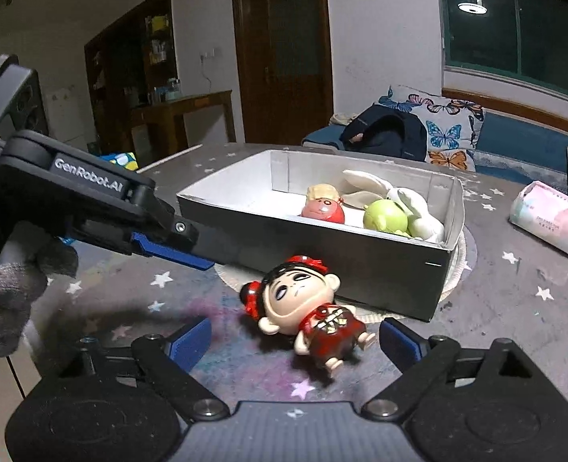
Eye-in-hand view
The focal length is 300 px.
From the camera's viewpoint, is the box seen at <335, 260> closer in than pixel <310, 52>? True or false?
true
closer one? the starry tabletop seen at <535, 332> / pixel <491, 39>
Depth-wise, of the starry tabletop seen at <535, 332> and pixel <491, 39>, the nearer is the starry tabletop seen at <535, 332>.
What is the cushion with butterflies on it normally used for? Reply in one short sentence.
It is normally used for resting or leaning against comfortably on a seat.
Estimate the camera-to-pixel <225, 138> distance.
Along the camera's viewing axis, pixel <225, 138> is 9.2 feet out.
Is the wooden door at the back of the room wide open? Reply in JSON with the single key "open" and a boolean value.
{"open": false}
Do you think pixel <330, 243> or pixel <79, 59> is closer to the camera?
Of pixel <330, 243> and pixel <79, 59>, nearest the camera position is pixel <330, 243>.
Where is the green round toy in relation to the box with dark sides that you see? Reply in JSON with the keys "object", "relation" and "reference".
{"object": "green round toy", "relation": "in", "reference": "box with dark sides"}
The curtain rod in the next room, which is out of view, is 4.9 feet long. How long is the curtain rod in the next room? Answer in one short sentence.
The curtain rod in the next room is 4.9 feet long.
